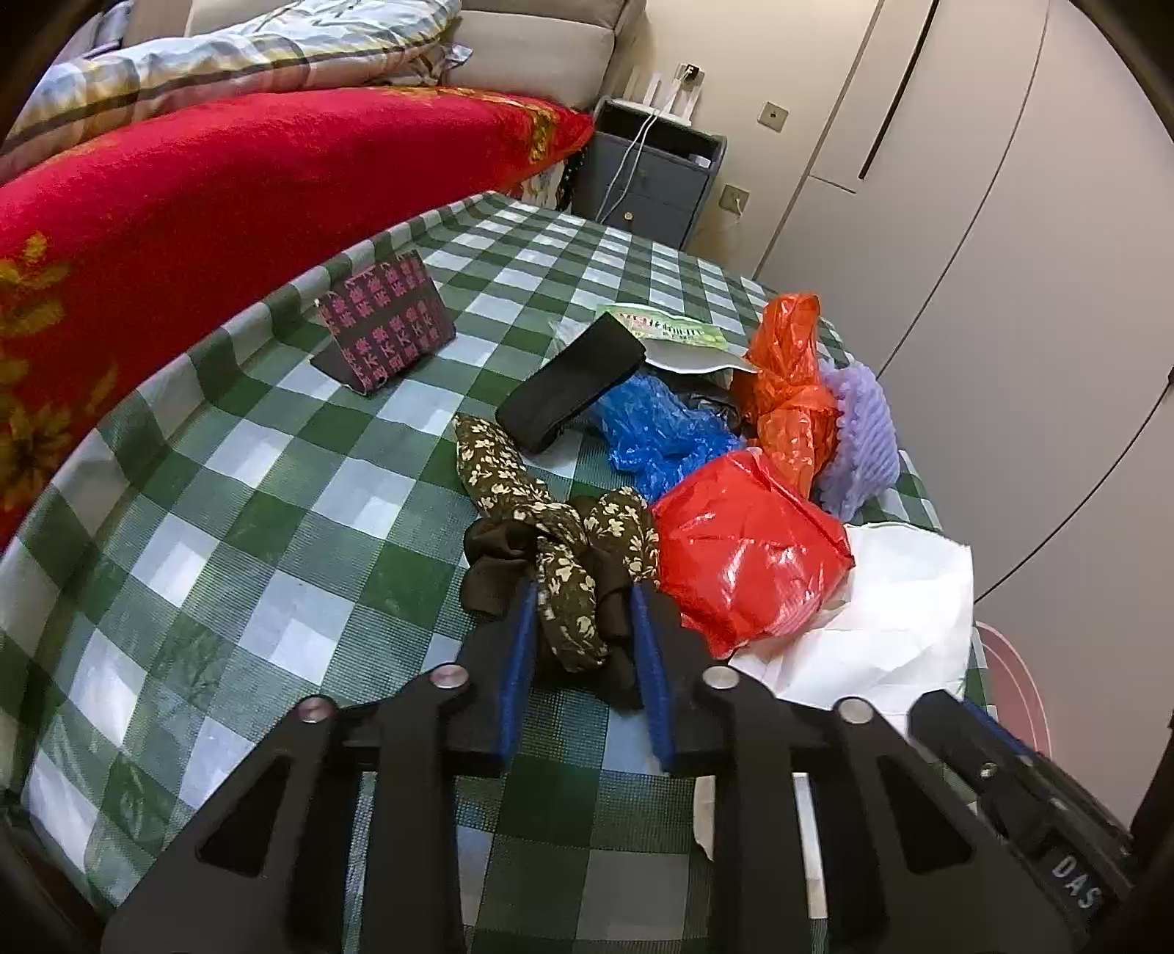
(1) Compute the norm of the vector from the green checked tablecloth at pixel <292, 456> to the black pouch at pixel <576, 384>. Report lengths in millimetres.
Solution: 124 millimetres.
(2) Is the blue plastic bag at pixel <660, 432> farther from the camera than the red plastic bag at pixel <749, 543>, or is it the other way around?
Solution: The blue plastic bag.
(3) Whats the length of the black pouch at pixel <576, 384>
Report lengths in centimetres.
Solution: 6.7 centimetres.
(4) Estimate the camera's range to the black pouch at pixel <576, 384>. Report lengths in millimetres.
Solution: 188 millimetres.
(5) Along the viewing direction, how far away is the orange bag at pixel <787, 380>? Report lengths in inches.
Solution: 9.1 inches.
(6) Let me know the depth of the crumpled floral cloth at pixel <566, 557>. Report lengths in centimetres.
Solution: 11.9 centimetres.
